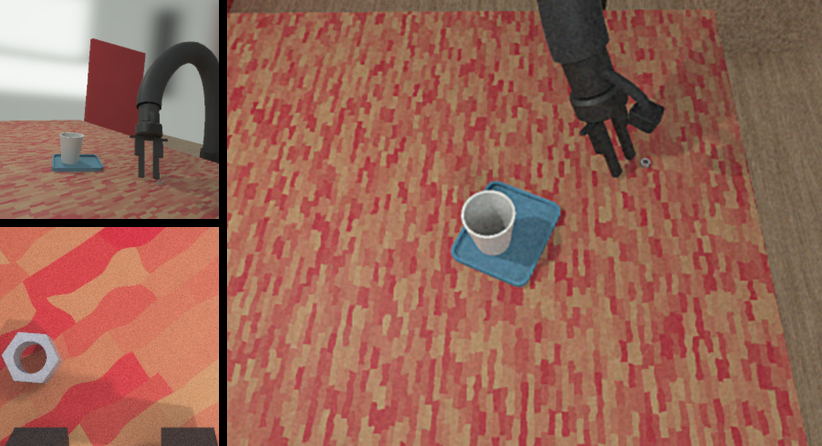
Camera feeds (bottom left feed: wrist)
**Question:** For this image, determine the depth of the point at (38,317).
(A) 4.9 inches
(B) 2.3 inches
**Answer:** A

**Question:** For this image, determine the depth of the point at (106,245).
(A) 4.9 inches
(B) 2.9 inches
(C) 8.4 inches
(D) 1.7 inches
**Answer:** A

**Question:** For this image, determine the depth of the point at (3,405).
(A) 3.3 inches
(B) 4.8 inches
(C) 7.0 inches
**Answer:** B

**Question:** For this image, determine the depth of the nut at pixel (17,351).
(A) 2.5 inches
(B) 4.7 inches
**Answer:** B

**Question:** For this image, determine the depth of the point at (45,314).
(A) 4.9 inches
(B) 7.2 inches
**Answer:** A

